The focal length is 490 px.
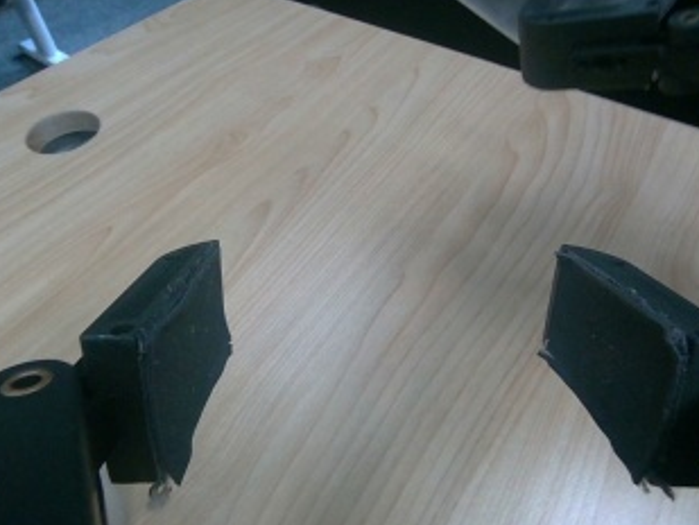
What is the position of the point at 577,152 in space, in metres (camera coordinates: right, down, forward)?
(0.150, -0.072, 0.323)

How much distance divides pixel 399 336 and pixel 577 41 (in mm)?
142

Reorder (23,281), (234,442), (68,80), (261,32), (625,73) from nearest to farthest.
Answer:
(625,73) → (234,442) → (23,281) → (68,80) → (261,32)

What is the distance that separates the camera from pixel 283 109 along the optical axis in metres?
0.35

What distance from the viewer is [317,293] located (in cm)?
25.1

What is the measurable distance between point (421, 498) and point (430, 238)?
0.446 feet

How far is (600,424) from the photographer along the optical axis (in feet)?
0.28

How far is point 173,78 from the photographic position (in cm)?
37.8

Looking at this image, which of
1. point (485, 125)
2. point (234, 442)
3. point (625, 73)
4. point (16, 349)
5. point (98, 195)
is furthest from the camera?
point (485, 125)

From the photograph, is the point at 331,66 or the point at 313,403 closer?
the point at 313,403

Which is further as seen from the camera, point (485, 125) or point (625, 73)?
point (485, 125)

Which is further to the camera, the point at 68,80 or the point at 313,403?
the point at 68,80

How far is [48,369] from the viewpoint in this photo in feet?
0.22

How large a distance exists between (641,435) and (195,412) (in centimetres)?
7.3

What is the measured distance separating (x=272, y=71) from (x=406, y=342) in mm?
257

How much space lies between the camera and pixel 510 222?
11.13 inches

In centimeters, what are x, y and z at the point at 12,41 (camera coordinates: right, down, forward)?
(-113.1, -74.0, 160.1)

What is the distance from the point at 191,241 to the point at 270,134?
0.337 feet

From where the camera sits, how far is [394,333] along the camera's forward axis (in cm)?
23.7

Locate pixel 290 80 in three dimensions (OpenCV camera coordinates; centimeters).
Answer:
(-4.6, -14.1, 37.6)

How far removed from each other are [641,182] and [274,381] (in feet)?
0.83

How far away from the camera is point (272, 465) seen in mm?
198

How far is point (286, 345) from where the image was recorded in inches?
9.14
